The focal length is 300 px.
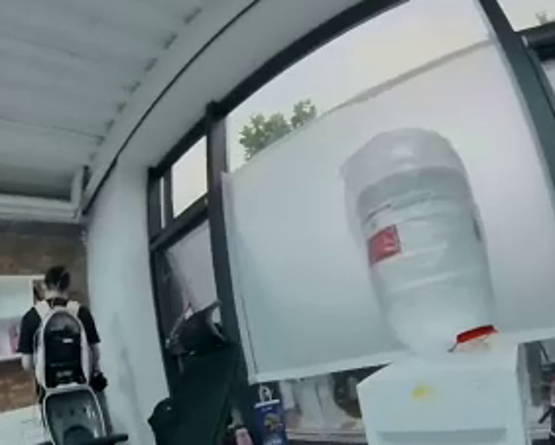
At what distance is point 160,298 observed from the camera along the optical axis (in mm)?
2321

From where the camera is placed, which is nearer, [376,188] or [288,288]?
[376,188]

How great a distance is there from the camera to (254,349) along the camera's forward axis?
1.612 metres

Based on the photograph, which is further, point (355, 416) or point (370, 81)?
point (370, 81)

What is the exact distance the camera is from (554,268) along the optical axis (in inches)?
26.77

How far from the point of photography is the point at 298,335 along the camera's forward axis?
140.1 centimetres

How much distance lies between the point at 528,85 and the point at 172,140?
2.338 meters

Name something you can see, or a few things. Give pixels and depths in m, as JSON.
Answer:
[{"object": "dispenser", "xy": [441, 400], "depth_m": 0.355}]

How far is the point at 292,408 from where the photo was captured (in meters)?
1.407

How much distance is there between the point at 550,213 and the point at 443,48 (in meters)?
0.851

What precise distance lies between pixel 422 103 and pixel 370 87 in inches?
11.03

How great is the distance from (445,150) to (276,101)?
4.702 ft

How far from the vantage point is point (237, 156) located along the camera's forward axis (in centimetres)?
200.0

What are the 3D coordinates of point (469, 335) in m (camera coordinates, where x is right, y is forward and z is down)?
(0.328, 0.414, 0.185)

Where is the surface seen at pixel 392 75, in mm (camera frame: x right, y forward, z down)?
(465, 1297, -688)

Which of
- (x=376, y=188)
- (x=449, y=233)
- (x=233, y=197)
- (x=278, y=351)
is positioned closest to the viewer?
(x=449, y=233)

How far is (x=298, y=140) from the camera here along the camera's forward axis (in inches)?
63.46

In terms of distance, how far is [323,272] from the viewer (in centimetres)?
134.2
